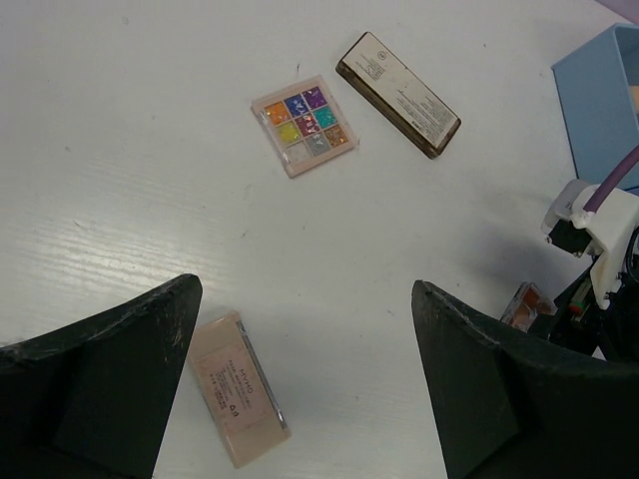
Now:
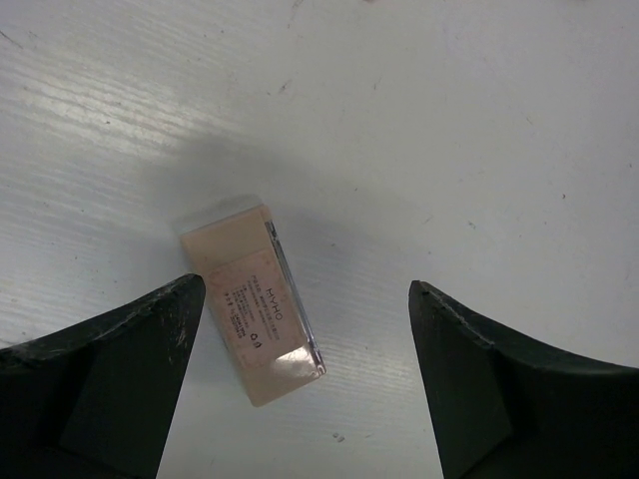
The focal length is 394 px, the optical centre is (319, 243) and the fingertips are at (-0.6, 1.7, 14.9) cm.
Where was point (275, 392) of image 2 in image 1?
[251, 455]
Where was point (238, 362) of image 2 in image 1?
[221, 429]
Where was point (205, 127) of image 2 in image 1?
[194, 264]
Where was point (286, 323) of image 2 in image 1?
[255, 396]
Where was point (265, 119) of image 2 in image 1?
[232, 255]
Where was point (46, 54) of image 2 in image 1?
[100, 231]
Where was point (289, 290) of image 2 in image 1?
[256, 370]
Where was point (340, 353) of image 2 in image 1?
[301, 420]
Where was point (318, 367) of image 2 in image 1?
[284, 431]
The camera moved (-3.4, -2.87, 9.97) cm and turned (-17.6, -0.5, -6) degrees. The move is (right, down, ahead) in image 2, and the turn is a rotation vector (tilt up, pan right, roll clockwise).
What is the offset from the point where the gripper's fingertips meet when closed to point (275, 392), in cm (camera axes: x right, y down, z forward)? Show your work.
In image 1: (251, 455)
Lens distortion: small
Corrected for the turn = (251, 455) rotated by (17.6, 0.5, 6) degrees = (248, 310)
Parallax in y = 310 - 392 = -82 px
Pixels from centre = 310 - 243 = 67 px
Depth = (focal length × move down - pixels from centre × move ahead) / parallax = (394 × (-2.87) - 67 × 9.97) / (-82) = (-1130.78 - 667.99) / (-82) = -1798.77 / (-82) = 21.9 cm
Right of the camera = (x - centre x) × depth / focal length = (275 - 319) × 21.9 / 394 = -2.4 cm
Down from the camera = (y - centre y) × depth / focal length = (392 - 243) × 21.9 / 394 = 8.3 cm
From the fingertips = (right, down, depth) - fingertips = (-2.4, 8.3, 21.9) - (-0.6, 1.7, 14.9) = (-1.8, 6.6, 7.0) cm
Between the fingers? no
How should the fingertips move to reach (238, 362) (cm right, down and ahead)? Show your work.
In image 1: (221, 429)
Lens distortion: small
Corrected for the turn = (221, 429) rotated by (17.6, 0.5, 6) degrees = (221, 286)
Parallax in y = 286 - 362 = -76 px
Pixels from centre = 286 - 243 = 43 px
Depth = (focal length × move down - pixels from centre × move ahead) / parallax = (394 × (-2.87) - 43 × 9.97) / (-76) = (-1130.78 - 428.71) / (-76) = -1559.49 / (-76) = 20.5 cm
Right of the camera = (x - centre x) × depth / focal length = (238 - 319) × 20.5 / 394 = -4.2 cm
Down from the camera = (y - centre y) × depth / focal length = (362 - 243) × 20.5 / 394 = 6.2 cm
From the fingertips = (right, down, depth) - fingertips = (-4.2, 6.2, 20.5) - (-0.6, 1.7, 14.9) = (-3.6, 4.5, 5.6) cm
Between the fingers? no
